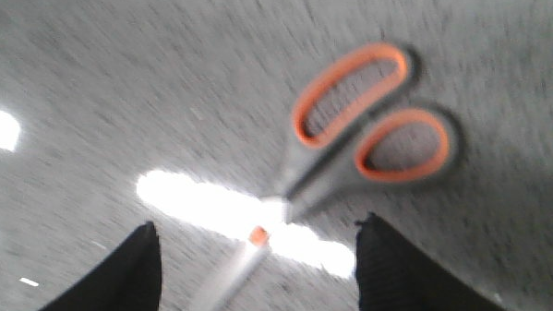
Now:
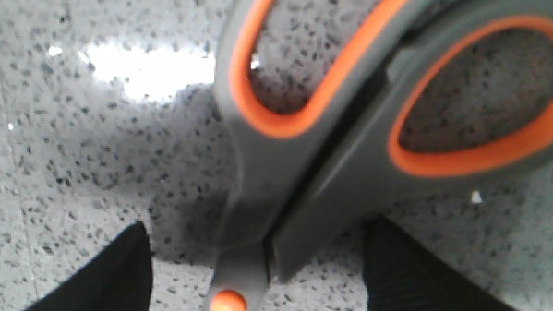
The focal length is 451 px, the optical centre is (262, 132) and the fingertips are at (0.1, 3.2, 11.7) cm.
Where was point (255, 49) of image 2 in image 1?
[309, 111]
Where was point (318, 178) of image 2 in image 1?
[321, 169]
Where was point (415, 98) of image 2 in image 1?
[372, 141]
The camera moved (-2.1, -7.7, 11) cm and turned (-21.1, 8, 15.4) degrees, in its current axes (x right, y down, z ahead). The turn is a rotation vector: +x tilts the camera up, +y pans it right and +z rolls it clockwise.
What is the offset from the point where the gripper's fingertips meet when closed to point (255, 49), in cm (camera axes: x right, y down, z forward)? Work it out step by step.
In image 1: (309, 111)
Lens distortion: small
Without the rotation = (309, 111) rotated by (21.1, -8, -15.4) degrees = (216, -69)
Disparity in y = -69 - 49 = -118 px
Pixels from centre = -69 - 132 = -201 px
Depth = (focal length · move down - pixels from centre · move ahead) / disparity = (451 · (-7.7) - (-201) · 11) / (-118) = (-3472.7 - (-2211)) / (-118) = -1261.7 / (-118) = 10.7 cm
Right of the camera = (x - centre x) · depth / focal length = (255 - 262) · 10.7 / 451 = -0.2 cm
Down from the camera = (y - centre y) · depth / focal length = (49 - 132) · 10.7 / 451 = -2.0 cm
From the fingertips = (right, down, depth) - fingertips = (-0.2, -2.0, 10.7) - (0.1, 3.2, 11.7) = (-0.3, -5.2, -1.0) cm
Is that point where the fingertips would close? no
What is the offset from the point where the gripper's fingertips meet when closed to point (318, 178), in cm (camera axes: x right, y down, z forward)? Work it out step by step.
In image 1: (321, 169)
Lens distortion: small
Without the rotation = (321, 169) rotated by (21.1, -8, -15.4) degrees = (244, -8)
Disparity in y = -8 - 178 = -186 px
Pixels from centre = -8 - 132 = -140 px
Depth = (focal length · move down - pixels from centre · move ahead) / disparity = (451 · (-7.7) - (-140) · 11) / (-186) = (-3472.7 - (-1540)) / (-186) = -1932.7 / (-186) = 10.4 cm
Right of the camera = (x - centre x) · depth / focal length = (318 - 262) · 10.4 / 451 = 1.3 cm
Down from the camera = (y - centre y) · depth / focal length = (178 - 132) · 10.4 / 451 = 1.1 cm
From the fingertips = (right, down, depth) - fingertips = (1.3, 1.1, 10.4) - (0.1, 3.2, 11.7) = (1.2, -2.1, -1.3) cm
Is that point where the fingertips would close? no
